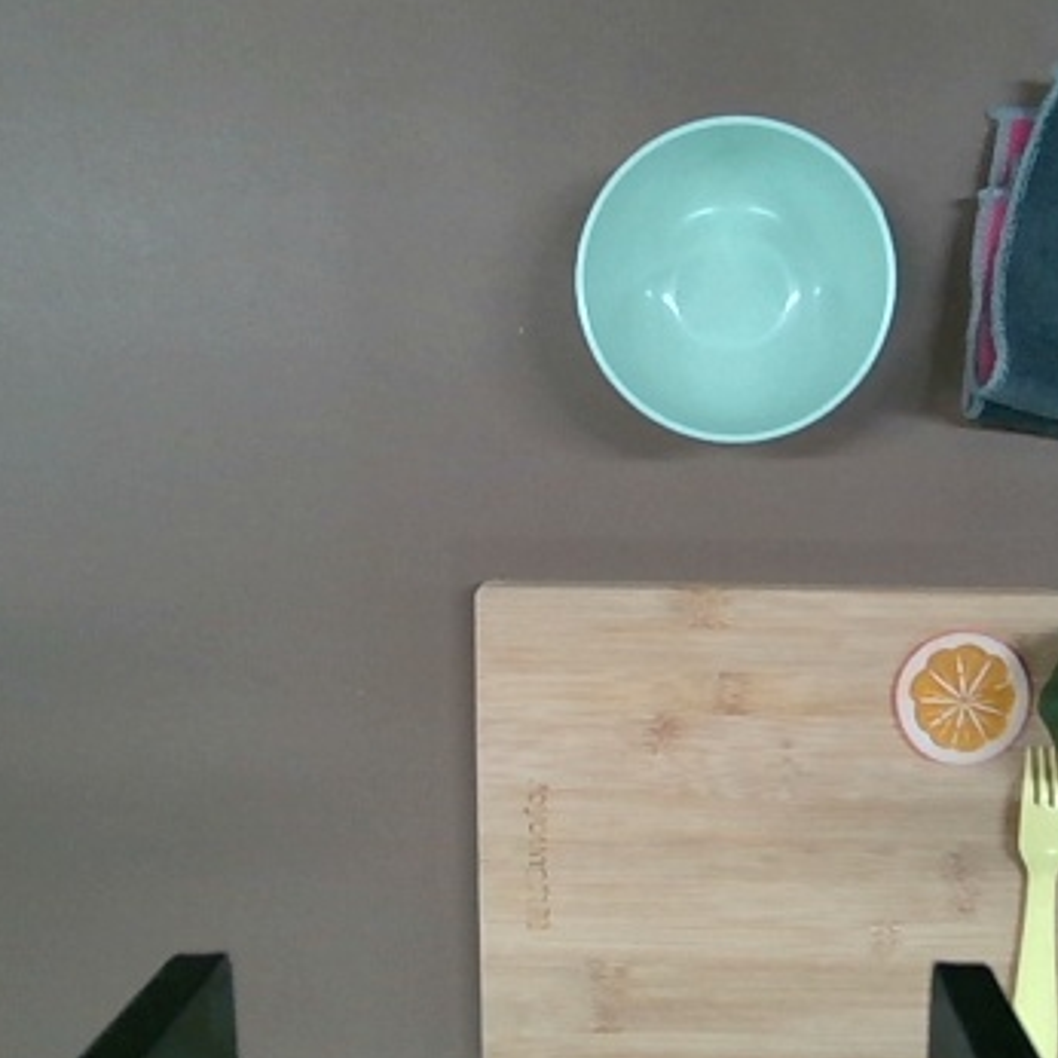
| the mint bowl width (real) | 12 cm |
